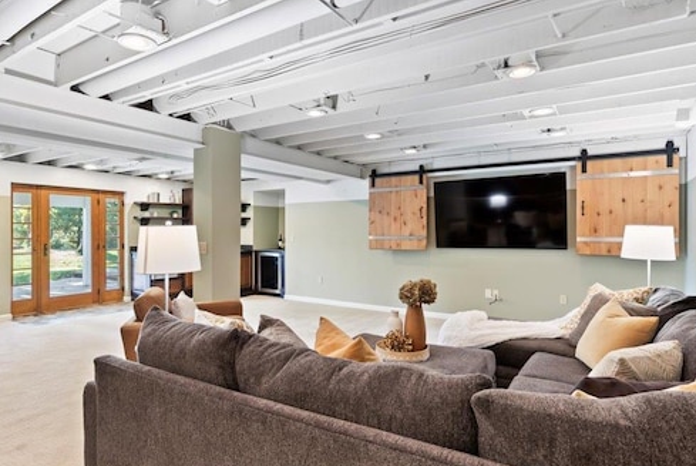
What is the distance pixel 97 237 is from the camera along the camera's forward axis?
773 cm

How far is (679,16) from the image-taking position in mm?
2338

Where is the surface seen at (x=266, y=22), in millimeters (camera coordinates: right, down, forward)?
(-432, -1117, 2387)

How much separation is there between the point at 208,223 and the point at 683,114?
14.6 feet

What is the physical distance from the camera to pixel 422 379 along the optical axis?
1.29m

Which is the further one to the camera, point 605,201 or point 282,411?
point 605,201

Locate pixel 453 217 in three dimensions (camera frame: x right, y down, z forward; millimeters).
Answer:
(1544, -241, 6899)

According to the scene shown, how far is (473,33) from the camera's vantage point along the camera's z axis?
2.51m

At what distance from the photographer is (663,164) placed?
18.2ft

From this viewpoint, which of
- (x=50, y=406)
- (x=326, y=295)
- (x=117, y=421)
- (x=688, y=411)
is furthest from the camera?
(x=326, y=295)

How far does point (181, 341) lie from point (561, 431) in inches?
51.6

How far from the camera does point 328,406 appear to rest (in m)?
1.36

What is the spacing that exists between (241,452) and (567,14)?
2.69 m

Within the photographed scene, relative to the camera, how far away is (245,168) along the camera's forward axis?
6295 mm

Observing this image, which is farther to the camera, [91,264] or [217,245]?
[91,264]

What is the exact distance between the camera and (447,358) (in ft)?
9.88

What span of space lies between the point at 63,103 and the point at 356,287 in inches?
215

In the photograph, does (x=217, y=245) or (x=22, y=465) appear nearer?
(x=22, y=465)

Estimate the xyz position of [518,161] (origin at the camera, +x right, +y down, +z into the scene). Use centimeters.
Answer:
(232, -98, 638)

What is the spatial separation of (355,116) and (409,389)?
141 inches

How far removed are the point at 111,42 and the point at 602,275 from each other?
5.99 metres

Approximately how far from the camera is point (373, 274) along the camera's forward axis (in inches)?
307

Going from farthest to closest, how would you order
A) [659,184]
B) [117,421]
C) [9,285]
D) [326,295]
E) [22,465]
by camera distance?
[326,295]
[9,285]
[659,184]
[22,465]
[117,421]
